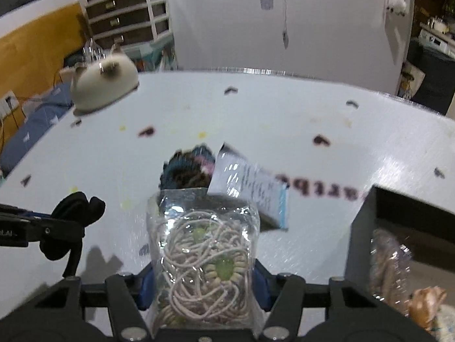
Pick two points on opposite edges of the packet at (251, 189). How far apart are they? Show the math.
Physical span ≈ 9.8 cm
Endpoints: (216, 166), (288, 214)
Apparent span = √((288 − 216)² + (214 − 166)²) = 87 px
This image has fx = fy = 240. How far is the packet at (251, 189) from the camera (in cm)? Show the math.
Depth = focal length × physical span ÷ apparent span = 240 × 9.8 ÷ 87 = 27.0 cm
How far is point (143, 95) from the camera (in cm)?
50.8
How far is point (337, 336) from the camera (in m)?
0.049
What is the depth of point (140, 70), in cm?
89.1
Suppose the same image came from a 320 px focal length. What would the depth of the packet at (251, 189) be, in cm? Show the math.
Depth = focal length × physical span ÷ apparent span = 320 × 9.8 ÷ 87 = 36.0 cm
